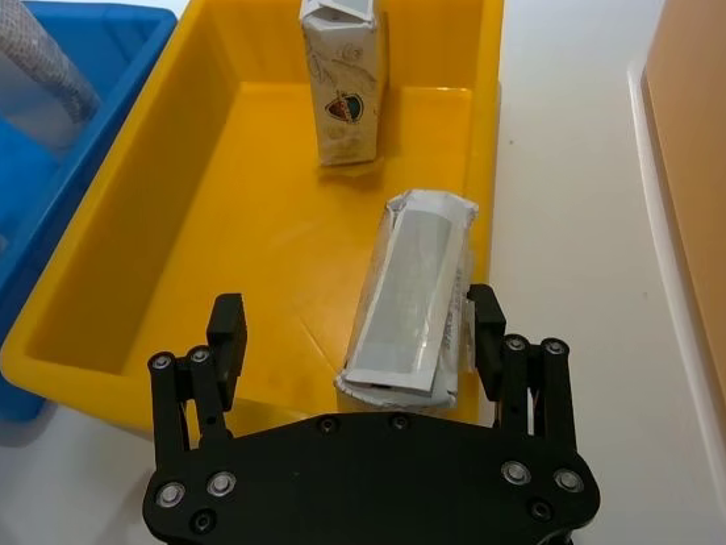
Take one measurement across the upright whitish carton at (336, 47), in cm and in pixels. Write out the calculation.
Physical size ≈ 3.8 cm
Edge pixels: (305, 50), (384, 45)
Apparent size = √((384 − 305)² + (50 − 45)²) = 79 px
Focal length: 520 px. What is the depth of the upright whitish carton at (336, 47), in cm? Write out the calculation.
Distance = focal length × physical size ÷ apparent size = 520 × 3.8 ÷ 79 = 25.0 cm
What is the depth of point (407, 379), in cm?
13.1
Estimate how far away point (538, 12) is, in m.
0.36
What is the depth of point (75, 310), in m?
0.23
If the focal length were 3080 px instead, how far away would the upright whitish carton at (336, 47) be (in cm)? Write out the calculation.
Distance = focal length × physical size ÷ apparent size = 3080 × 3.8 ÷ 79 = 148.2 cm
